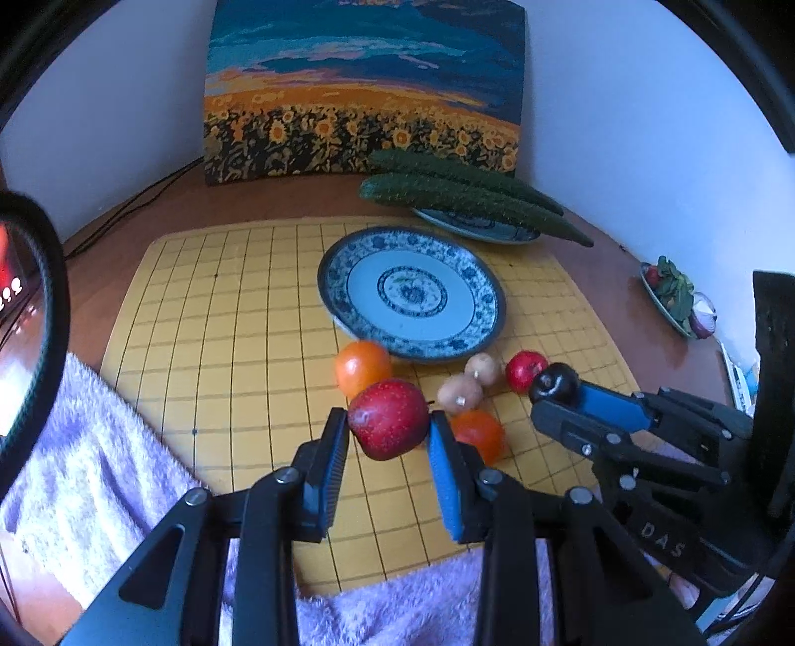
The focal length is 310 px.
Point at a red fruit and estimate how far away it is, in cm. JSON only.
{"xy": [387, 416], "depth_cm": 10.6}
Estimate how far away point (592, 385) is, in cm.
14.0
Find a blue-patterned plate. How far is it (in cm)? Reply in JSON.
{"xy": [410, 290], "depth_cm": 24.2}
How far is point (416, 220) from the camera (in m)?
0.32
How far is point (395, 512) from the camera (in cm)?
14.4
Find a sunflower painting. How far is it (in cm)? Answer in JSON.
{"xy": [310, 86], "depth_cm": 29.2}
